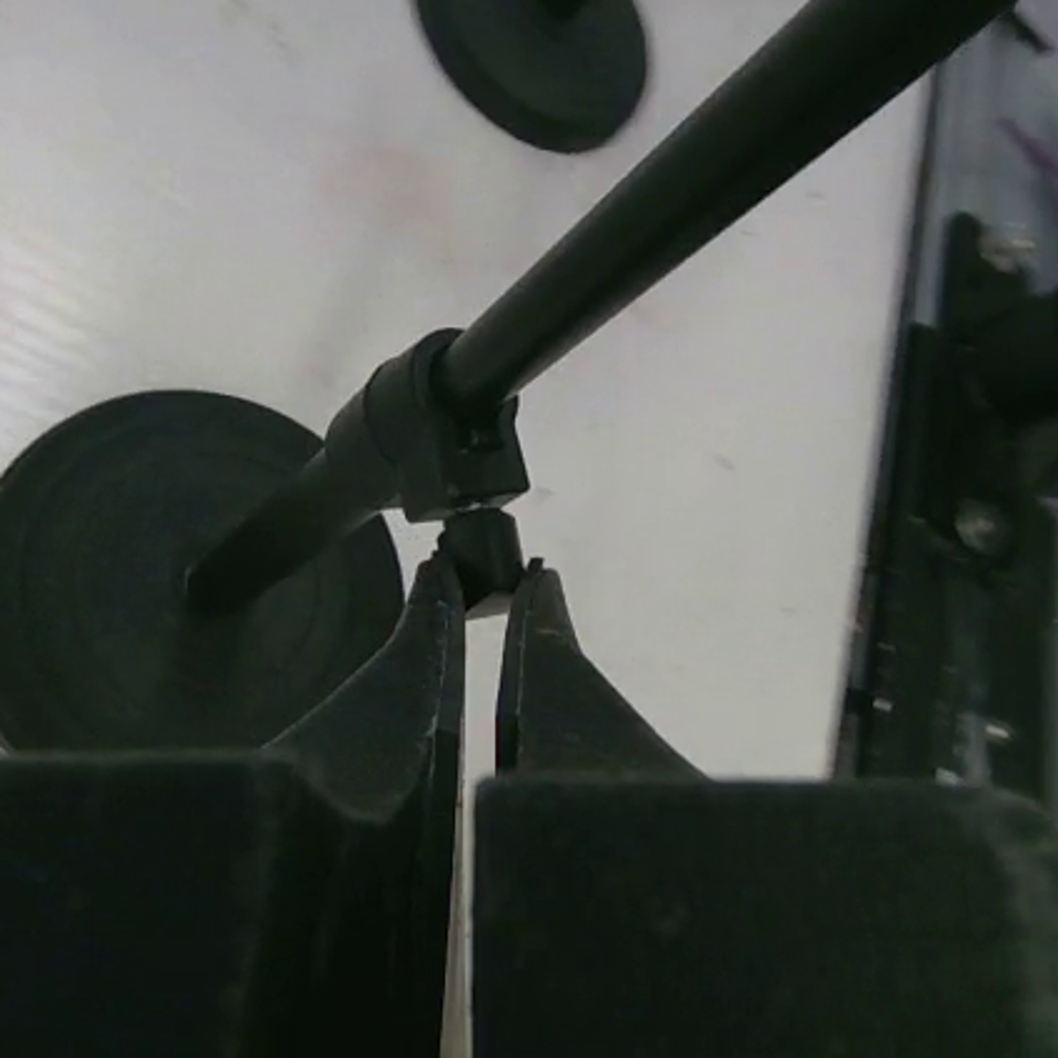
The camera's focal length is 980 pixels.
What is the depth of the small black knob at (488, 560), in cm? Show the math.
Physical span ~ 1.0 cm
Edge pixels: (453, 569), (521, 552)
Span in the image = sqrt((521 - 453)**2 + (569 - 552)**2) = 70 px
Depth = focal length * physical span / span in the image = 980 * 1.0 / 70 = 14.0 cm
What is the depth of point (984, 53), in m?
0.635
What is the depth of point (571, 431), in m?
0.363
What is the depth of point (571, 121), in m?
0.386
